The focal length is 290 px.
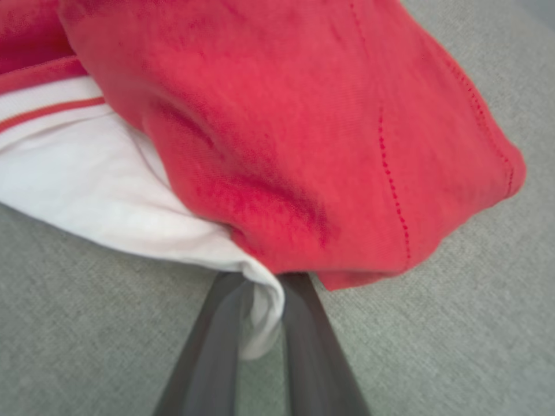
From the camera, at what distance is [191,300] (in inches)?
4.12

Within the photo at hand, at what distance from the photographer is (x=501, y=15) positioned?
0.209m

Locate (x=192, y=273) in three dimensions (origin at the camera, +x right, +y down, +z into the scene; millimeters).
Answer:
(-33, 25, 107)

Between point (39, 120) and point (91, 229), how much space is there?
0.044 meters

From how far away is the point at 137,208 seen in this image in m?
0.090

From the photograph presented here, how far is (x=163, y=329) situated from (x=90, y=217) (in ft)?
0.158

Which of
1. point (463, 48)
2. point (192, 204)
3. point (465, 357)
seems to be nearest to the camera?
point (192, 204)

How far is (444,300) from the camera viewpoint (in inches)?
4.78

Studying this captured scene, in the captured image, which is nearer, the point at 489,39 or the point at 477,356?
the point at 477,356

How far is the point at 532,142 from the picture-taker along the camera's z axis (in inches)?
6.44

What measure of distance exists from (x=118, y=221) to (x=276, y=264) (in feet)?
0.176

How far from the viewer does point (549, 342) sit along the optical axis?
0.127 meters

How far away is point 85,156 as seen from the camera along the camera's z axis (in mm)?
97

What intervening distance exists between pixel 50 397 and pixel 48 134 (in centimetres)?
9.6

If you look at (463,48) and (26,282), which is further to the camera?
(463,48)

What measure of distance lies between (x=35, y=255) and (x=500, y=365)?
0.189m

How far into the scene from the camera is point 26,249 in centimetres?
9.9

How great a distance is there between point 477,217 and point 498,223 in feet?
0.039

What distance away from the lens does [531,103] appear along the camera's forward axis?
176mm

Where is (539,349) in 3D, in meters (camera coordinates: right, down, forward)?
(0.110, 0.060, 0.124)

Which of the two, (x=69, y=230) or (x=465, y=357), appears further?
(x=465, y=357)

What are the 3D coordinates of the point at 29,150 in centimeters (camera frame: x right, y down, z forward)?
(-9.1, -2.1, 9.5)

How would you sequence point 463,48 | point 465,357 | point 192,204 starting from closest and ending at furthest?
point 192,204
point 465,357
point 463,48
